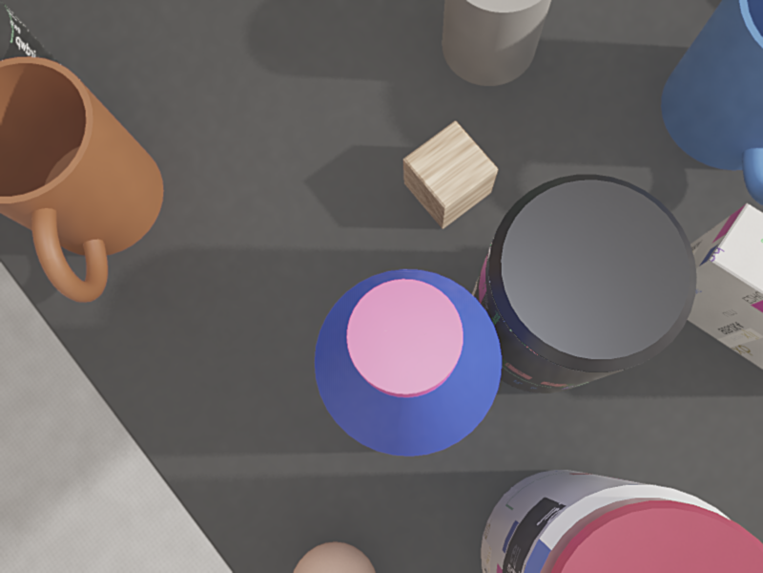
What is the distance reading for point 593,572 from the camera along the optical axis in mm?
184

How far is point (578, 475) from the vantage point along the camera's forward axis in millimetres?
270

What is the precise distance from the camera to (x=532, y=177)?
0.360 m

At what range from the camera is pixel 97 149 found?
0.966 ft

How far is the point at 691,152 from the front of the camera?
35.5 centimetres

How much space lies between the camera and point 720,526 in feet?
0.607

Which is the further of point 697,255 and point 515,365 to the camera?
point 697,255

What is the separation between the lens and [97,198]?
31.0 centimetres

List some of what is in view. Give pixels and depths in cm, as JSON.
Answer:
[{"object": "bottle", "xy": [407, 362], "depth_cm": 17.0}, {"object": "cube", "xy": [448, 174], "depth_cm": 32.7}]

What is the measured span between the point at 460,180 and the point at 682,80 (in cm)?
12.6

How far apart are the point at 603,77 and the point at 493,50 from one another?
7.4cm

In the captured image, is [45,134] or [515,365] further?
[45,134]

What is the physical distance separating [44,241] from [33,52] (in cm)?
10.7

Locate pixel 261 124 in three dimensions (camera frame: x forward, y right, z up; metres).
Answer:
(0.376, -0.068, 0.092)

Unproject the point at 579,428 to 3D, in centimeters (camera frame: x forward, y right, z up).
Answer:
(32.9, 9.8, -7.1)

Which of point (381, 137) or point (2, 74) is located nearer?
point (2, 74)

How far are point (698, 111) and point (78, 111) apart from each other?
1.032ft

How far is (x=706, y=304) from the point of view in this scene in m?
0.309
